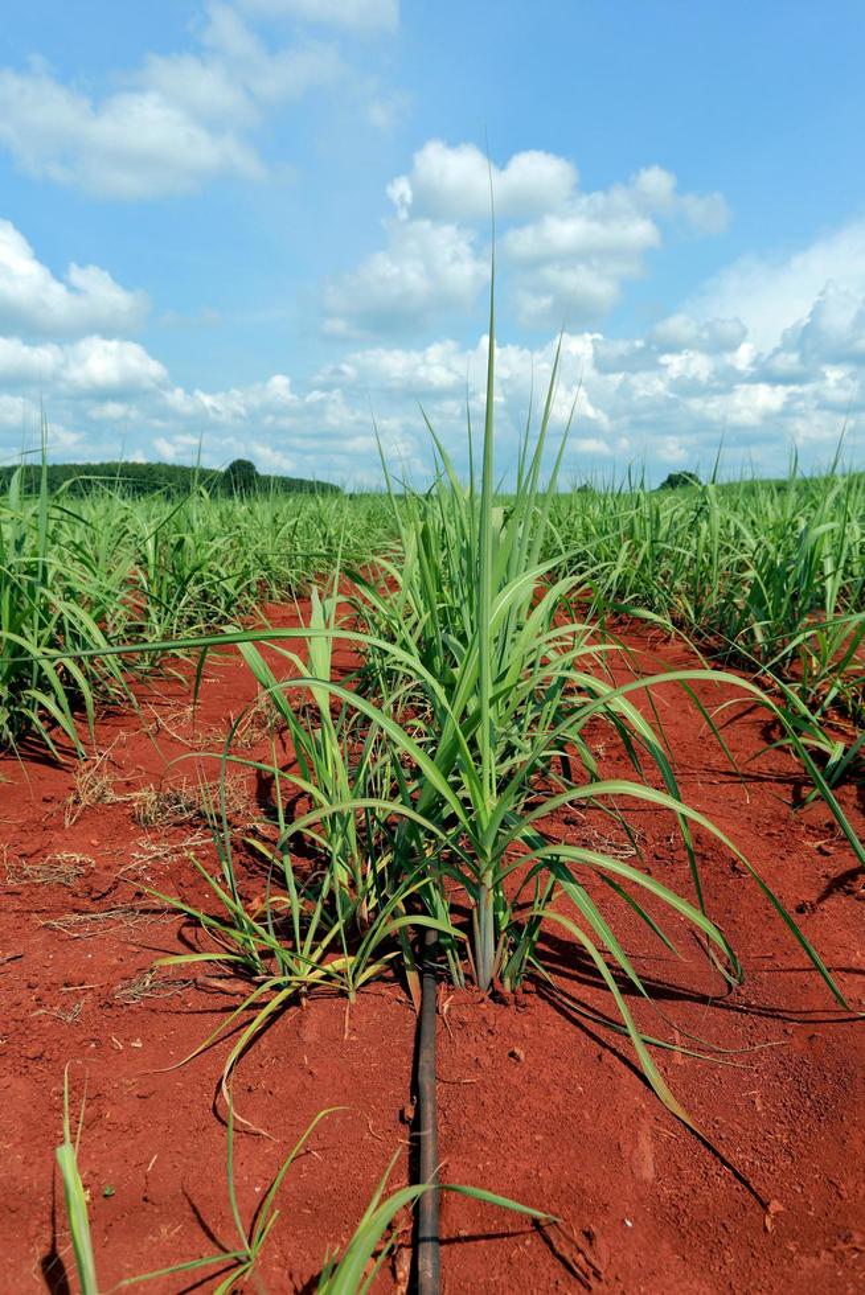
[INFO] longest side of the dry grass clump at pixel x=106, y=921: 0.6 feet
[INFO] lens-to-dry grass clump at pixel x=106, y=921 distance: 4.8 feet
